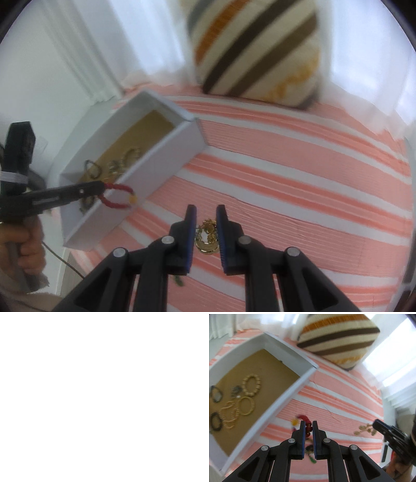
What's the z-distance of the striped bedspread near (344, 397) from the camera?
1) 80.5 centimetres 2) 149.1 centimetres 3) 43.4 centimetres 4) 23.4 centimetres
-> 3
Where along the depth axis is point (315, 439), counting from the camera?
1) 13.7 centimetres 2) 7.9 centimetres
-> 2
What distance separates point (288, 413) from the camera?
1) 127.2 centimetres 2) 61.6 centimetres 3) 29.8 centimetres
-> 3
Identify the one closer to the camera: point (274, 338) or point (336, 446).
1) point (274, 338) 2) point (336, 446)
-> 2
